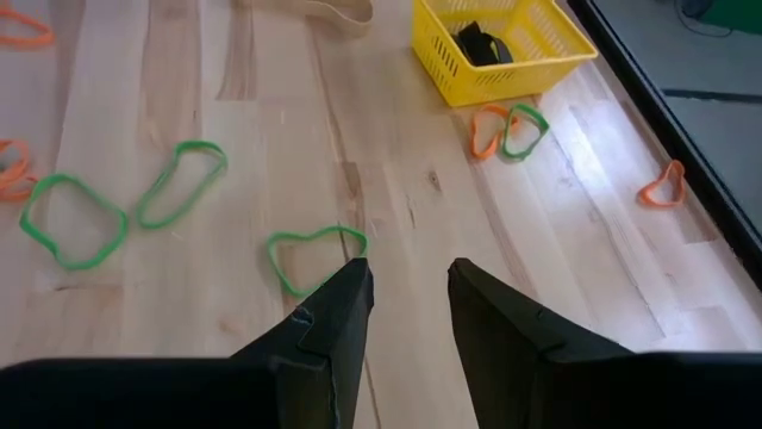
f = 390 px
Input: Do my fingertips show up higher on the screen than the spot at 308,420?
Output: yes
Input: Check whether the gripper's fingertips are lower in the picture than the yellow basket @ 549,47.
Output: yes
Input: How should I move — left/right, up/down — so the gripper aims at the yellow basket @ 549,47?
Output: right by 16.3 cm, up by 7.4 cm
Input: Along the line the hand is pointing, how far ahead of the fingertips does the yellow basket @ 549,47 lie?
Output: 33.1 cm
